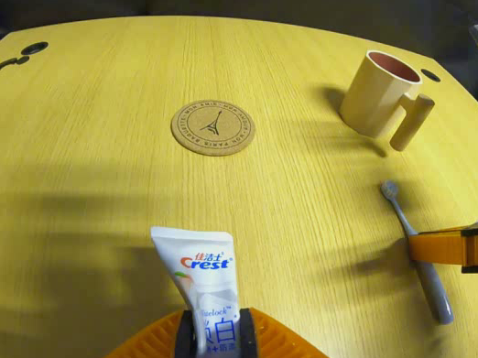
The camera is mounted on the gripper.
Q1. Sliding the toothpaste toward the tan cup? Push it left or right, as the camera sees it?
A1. right

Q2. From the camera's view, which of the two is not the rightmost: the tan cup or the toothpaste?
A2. the toothpaste

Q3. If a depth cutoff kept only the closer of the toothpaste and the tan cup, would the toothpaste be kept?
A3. yes

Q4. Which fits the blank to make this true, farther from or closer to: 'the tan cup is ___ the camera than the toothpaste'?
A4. farther from

